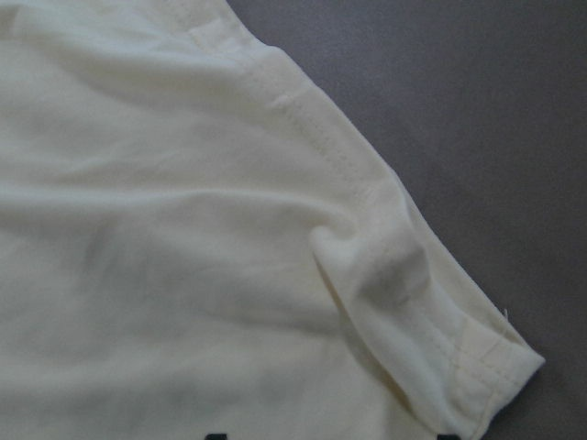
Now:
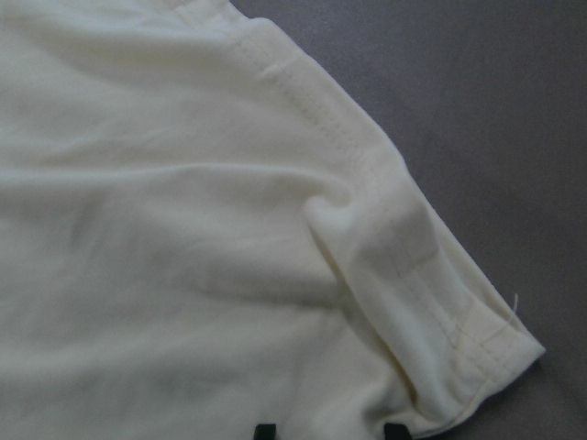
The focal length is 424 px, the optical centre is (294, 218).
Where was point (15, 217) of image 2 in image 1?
[32, 235]
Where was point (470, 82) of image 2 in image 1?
[476, 115]
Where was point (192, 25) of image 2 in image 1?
[204, 48]
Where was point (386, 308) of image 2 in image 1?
[385, 340]
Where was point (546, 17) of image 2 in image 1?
[554, 51]
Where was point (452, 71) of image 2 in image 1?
[459, 103]
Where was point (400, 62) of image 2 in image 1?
[407, 92]
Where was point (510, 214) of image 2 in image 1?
[509, 248]
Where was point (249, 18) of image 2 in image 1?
[261, 43]
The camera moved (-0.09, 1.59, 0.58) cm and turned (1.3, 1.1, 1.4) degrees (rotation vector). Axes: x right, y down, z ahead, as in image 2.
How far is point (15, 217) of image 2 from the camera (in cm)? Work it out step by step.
In image 1: (32, 235)
Lens distortion: small
Without the rotation = (32, 235) rotated by (-1.3, -1.1, -1.4) degrees = (21, 251)
Disparity in y = 251 - 217 = 34 px
Pixels from centre = 251 - 218 = 33 px
Depth = (focal length * move down - pixels from centre * move ahead) / disparity = (424 * 1.59 - 33 * 0.58) / 34 = (674.16 - 19.14) / 34 = 655.02 / 34 = 19.3 cm
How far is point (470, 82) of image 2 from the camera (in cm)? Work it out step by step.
In image 1: (476, 115)
Lens distortion: small
Without the rotation = (476, 115) rotated by (-1.3, -1.1, -1.4) degrees = (463, 122)
Disparity in y = 122 - 82 = 40 px
Pixels from centre = 122 - 218 = -96 px
Depth = (focal length * move down - pixels from centre * move ahead) / disparity = (424 * 1.59 - (-96) * 0.58) / 40 = (674.16 - (-55.68)) / 40 = 729.84 / 40 = 18.2 cm
